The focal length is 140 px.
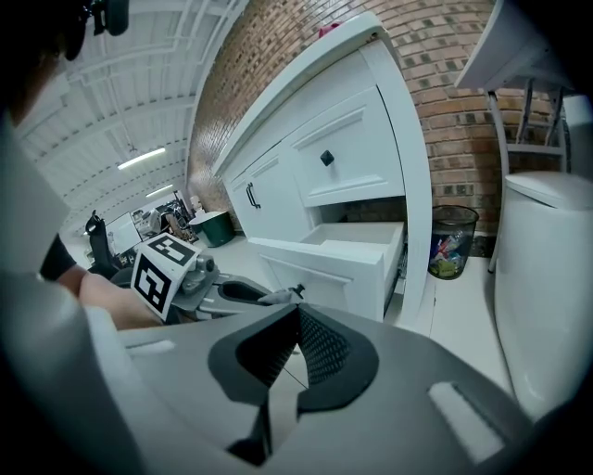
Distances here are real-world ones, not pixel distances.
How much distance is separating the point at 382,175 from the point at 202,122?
3.00 metres

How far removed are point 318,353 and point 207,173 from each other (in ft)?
10.99

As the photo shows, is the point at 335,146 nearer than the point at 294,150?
Yes

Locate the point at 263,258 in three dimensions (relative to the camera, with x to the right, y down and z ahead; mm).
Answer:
(-78, 51, 308)

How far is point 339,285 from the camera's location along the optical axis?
0.566 ft

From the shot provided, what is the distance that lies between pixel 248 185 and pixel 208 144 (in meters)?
2.25

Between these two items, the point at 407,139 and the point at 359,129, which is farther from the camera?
the point at 359,129

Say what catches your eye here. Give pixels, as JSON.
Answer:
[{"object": "brick wall", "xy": [443, 102]}, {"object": "waste bin", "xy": [451, 242]}]

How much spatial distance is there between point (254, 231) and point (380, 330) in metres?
0.81

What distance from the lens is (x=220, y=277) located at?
0.626 feet

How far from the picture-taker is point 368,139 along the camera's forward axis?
23.0 centimetres

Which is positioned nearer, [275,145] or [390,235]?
[390,235]

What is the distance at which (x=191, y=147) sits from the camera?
2724 mm

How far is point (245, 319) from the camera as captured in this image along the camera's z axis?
7.6cm

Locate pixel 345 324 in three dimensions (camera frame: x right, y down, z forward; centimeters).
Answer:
(2.7, 5.1, 7.1)

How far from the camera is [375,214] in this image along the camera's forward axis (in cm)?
73.9

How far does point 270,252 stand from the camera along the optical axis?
265 millimetres

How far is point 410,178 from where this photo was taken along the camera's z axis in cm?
21.0
